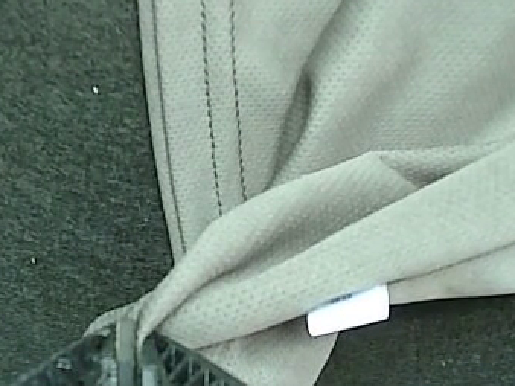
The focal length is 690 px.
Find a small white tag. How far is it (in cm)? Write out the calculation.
Position in the image: (349, 315)
Edges: (307, 322), (388, 301)
Apparent span = √((388 - 307)² + (322 - 301)²) = 84 px
Real span ≈ 1.8 cm
Distance = focal length × real span / apparent span = 690 × 1.8 / 84 = 14.8 cm
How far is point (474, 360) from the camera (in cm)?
18.3
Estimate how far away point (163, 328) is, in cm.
14.4
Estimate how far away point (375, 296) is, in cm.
15.0
